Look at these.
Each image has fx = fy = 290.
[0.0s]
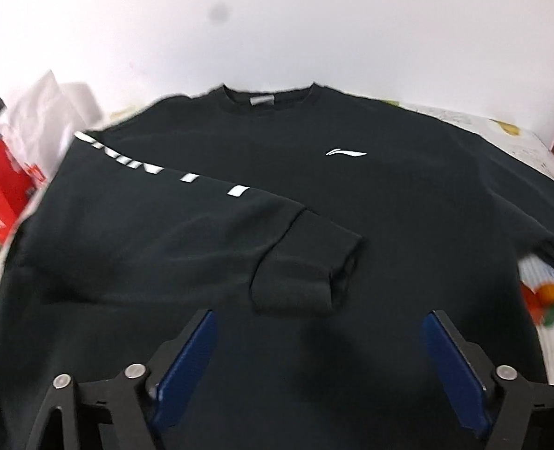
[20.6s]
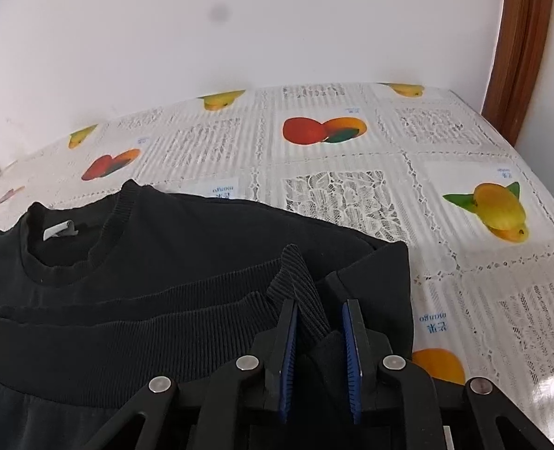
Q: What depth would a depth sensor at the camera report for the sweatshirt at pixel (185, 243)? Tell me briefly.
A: 18.7 cm or so.
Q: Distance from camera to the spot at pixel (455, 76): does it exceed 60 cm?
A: No.
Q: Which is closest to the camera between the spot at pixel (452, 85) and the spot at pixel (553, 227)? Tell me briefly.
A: It looks like the spot at pixel (553, 227) is nearer.
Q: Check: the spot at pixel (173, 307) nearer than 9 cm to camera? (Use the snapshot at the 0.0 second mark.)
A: No.
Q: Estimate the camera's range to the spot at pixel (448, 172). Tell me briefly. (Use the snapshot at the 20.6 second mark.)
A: It's roughly 21.6 cm from the lens.
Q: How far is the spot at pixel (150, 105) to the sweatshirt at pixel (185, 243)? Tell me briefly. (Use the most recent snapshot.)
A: They're about 30.5 cm apart.
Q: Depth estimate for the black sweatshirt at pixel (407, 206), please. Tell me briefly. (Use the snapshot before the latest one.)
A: 23.5 cm or so.
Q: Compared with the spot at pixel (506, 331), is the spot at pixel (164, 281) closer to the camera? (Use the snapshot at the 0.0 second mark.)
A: No.
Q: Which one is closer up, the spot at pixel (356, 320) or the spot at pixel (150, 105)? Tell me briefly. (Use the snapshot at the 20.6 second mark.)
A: The spot at pixel (356, 320) is in front.
